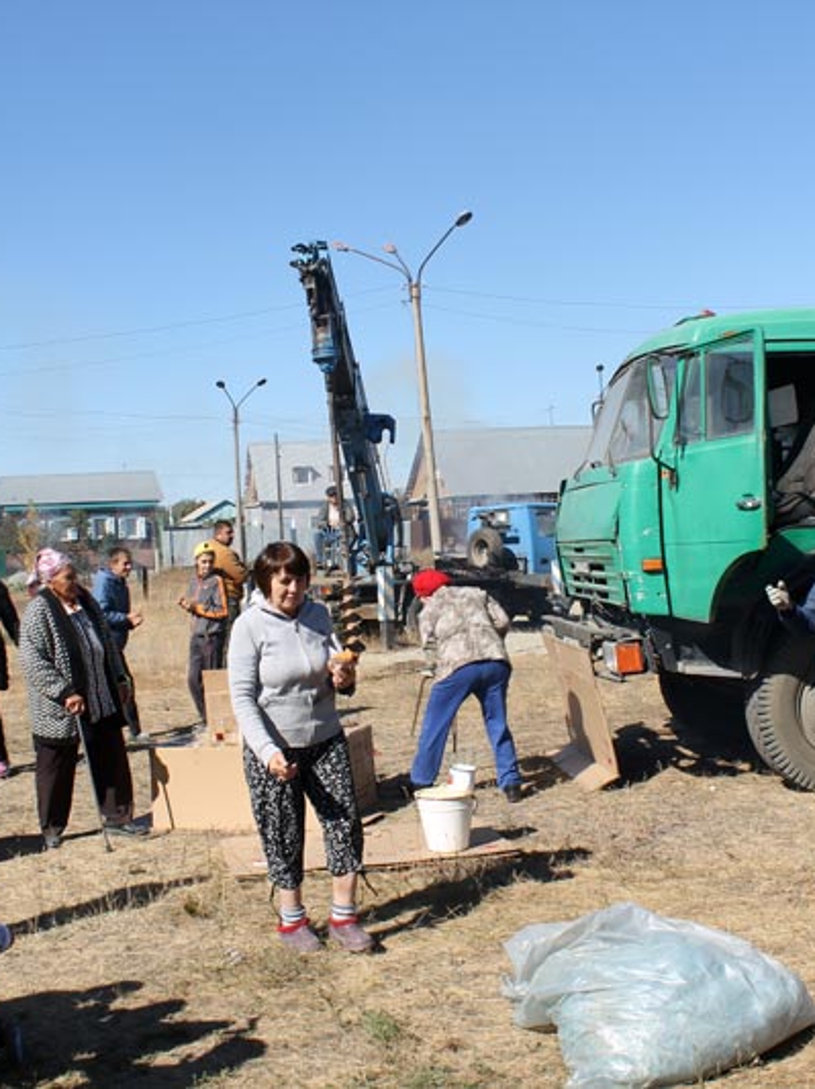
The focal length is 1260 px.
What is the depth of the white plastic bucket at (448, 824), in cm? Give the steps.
Opposite edges: (445, 784), (445, 856)
Physical size ≈ 33.3 cm
Apparent size = 856 - 784 = 72 px
Distance = focal length × physical size / apparent size = 1260 × 33.3 / 72 = 582.8 cm
